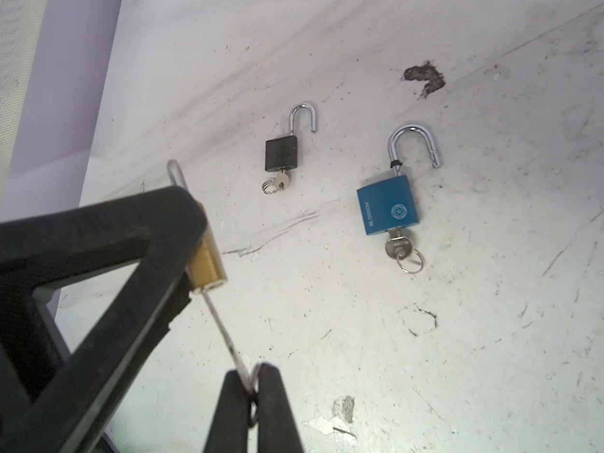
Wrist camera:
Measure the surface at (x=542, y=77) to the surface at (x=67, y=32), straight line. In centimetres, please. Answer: 64.5cm
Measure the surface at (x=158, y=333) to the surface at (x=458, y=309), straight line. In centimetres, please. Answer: 20.6cm
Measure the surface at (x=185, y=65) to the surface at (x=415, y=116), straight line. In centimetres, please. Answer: 30.7cm
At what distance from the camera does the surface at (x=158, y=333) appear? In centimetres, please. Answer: 9.8cm
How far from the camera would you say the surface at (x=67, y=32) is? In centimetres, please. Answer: 47.9cm
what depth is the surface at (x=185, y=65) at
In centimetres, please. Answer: 40.6cm
